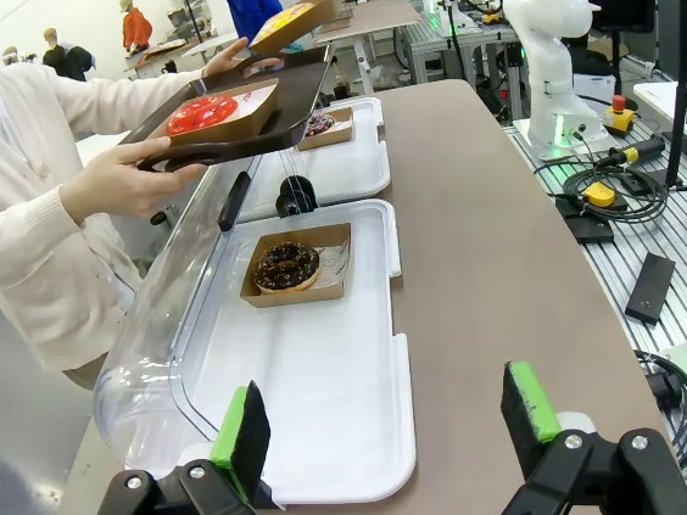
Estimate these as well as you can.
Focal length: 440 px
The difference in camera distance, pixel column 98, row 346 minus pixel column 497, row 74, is -189 cm.
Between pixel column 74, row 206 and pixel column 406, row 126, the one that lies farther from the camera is pixel column 406, row 126.
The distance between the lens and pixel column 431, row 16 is 246 cm.
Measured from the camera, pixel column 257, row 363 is 50 cm away.
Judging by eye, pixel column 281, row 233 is 65 cm from the camera.
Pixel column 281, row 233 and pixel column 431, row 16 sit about 243 cm from each other.
